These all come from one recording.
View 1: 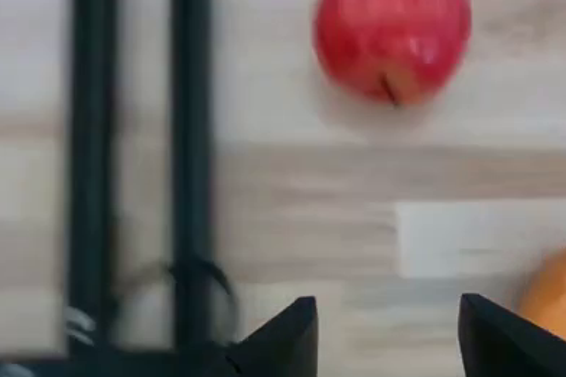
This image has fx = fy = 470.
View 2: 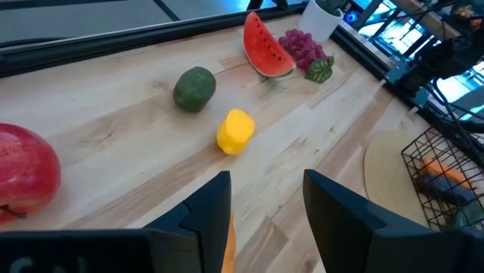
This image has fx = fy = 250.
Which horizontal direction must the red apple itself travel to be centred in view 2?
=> right
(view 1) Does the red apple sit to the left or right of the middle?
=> right
